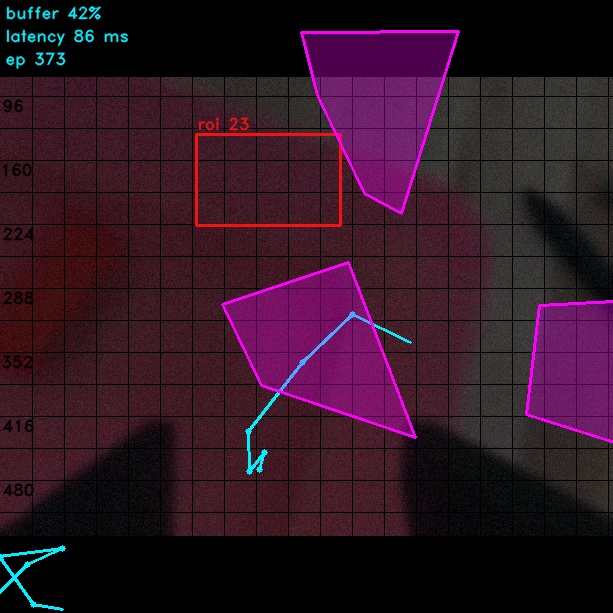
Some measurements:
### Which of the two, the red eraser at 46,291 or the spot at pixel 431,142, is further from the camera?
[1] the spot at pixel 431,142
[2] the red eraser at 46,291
1

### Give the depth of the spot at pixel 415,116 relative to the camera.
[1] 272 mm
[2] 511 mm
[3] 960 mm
1

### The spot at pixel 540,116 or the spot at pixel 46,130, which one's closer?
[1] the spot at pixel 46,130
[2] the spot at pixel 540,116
1

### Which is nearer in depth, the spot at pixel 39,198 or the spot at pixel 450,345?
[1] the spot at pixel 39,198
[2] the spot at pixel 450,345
2

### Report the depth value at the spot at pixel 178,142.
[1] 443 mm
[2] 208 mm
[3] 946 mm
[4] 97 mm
2

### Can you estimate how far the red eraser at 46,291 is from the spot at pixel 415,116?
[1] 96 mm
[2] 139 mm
2

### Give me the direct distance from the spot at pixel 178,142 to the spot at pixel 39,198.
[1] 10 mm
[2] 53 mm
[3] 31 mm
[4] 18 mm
2

